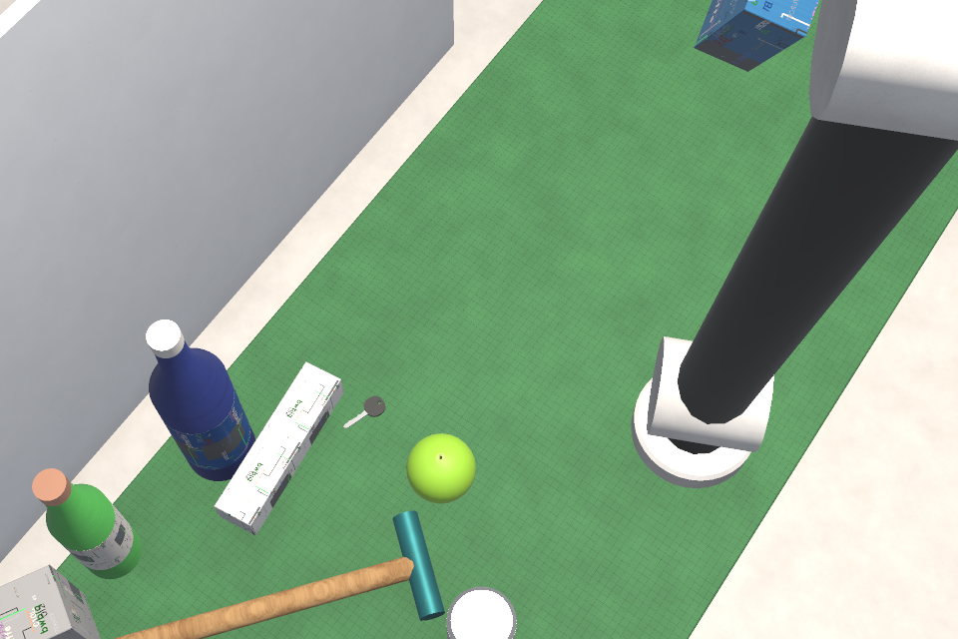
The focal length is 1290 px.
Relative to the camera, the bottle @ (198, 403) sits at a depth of 1.20 metres.
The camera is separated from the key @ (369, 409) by 1.42 metres.
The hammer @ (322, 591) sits 1.31 metres from the camera.
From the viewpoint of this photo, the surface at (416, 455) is 1.34 metres away.
